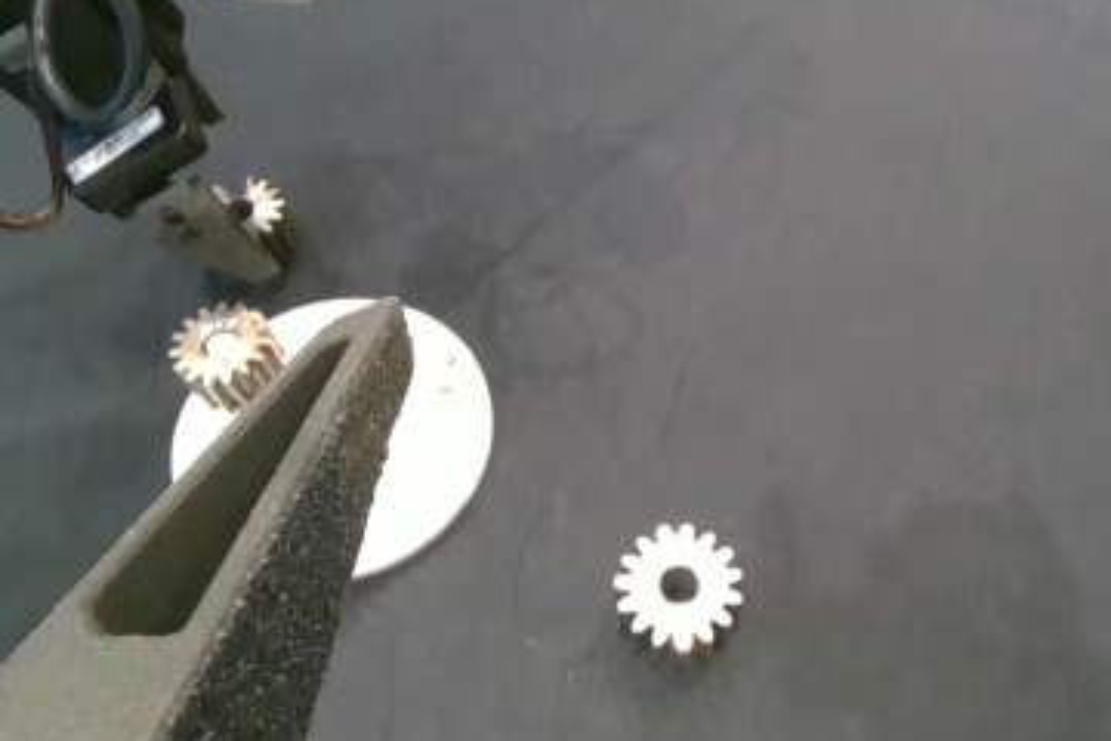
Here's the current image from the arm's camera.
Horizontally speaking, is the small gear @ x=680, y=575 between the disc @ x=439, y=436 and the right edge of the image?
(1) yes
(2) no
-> (1)
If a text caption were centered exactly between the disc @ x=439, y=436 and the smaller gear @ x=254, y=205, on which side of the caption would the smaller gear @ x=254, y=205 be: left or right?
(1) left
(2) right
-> (1)
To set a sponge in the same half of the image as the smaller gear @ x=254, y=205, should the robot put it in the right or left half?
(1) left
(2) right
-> (1)
